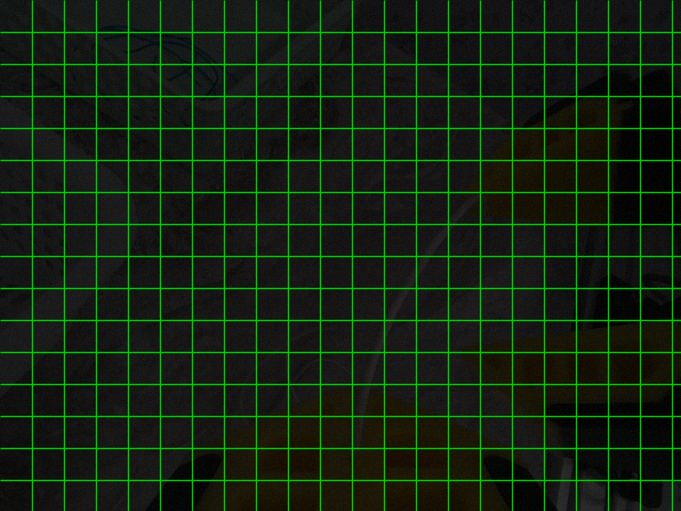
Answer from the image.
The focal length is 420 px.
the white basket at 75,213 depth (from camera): 7.9 inches
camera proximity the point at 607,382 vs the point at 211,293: the point at 607,382
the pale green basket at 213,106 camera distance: 10.2 inches
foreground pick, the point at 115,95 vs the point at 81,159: the point at 81,159
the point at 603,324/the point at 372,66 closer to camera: the point at 603,324
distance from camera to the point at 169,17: 15.8 inches
